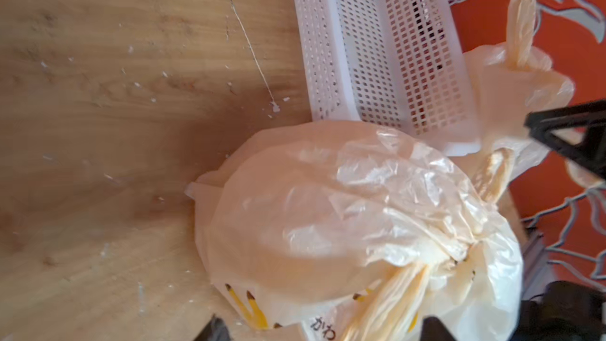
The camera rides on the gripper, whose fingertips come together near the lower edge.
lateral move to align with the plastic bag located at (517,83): right 26 centimeters
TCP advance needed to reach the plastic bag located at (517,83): 36 centimeters
